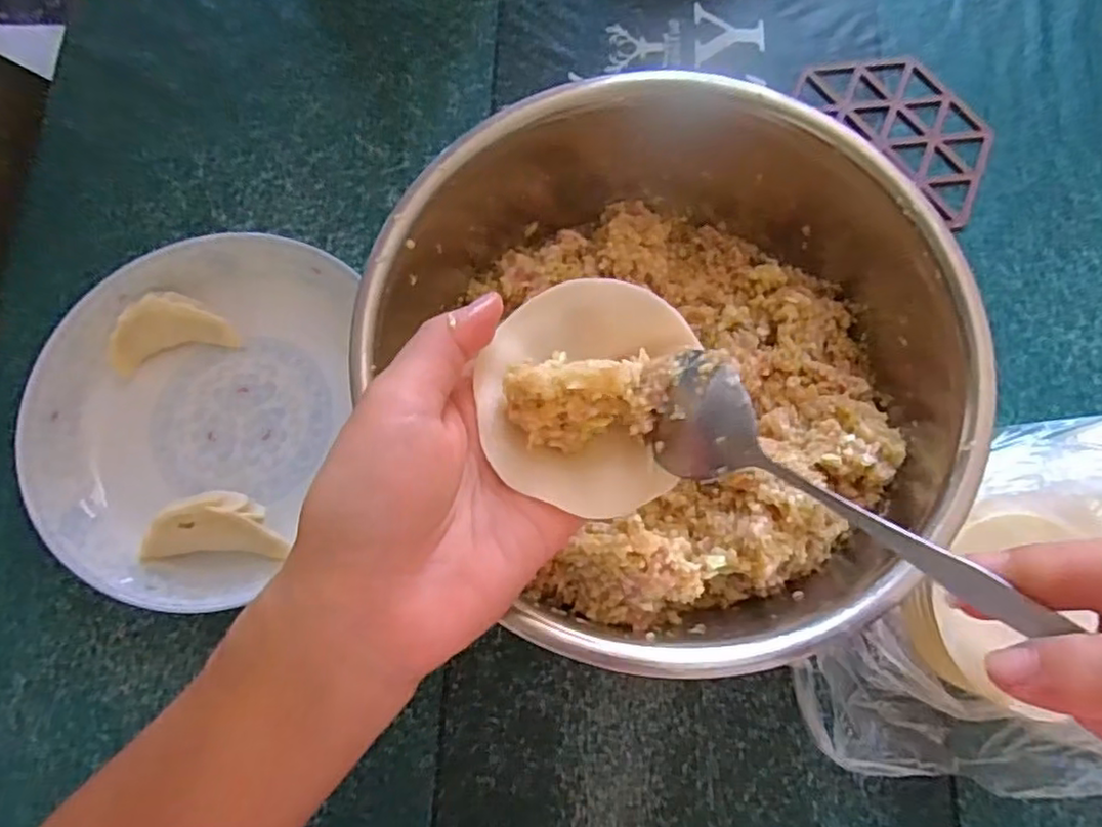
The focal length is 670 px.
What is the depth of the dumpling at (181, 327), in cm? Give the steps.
Edges: (108, 358), (233, 327)
True size ≈ 7.1 cm
Size in pixels = √((233 - 108)² + (358 - 327)²) = 129 px
Depth = focal length · true size / size in pixels = 670 · 7.1 / 129 = 36.9 cm
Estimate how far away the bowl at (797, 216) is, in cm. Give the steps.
Edges: (350, 373), (997, 373)
True size ≈ 31.5 cm
Size in pixels = 997 - 350 = 647 px
Depth = focal length · true size / size in pixels = 670 · 31.5 / 647 = 32.6 cm
